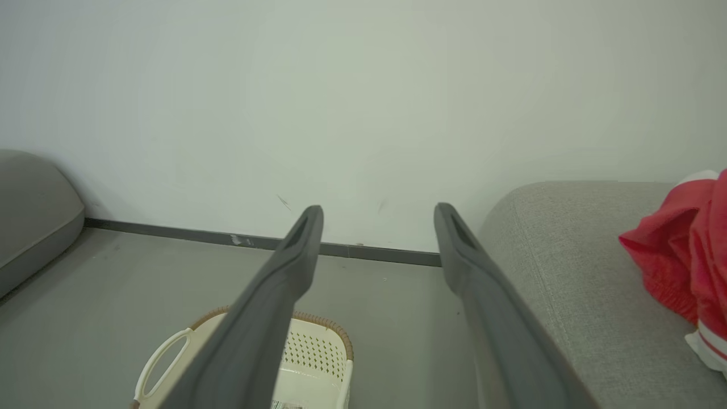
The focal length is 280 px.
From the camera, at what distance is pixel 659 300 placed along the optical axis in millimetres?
237

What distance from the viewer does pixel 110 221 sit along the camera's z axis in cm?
70.3

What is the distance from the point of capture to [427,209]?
54.1 cm

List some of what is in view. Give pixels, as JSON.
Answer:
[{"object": "clothing", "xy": [681, 249]}]

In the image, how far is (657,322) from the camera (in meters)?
0.228
